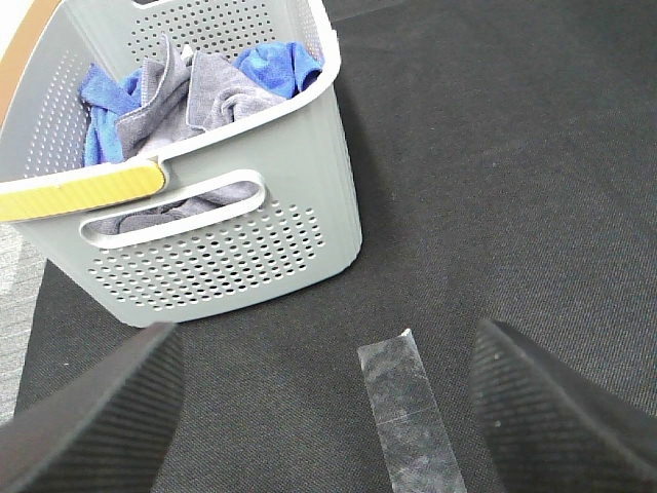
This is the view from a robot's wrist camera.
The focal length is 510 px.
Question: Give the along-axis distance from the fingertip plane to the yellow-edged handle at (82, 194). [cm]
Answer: 18.5

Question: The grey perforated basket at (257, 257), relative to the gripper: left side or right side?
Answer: left

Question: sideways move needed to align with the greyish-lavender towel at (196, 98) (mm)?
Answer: 113 left

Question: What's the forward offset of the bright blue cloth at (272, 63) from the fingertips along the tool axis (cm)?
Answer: 43.5

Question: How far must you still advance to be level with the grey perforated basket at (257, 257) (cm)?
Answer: 24.8

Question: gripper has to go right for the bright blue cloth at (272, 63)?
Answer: No.

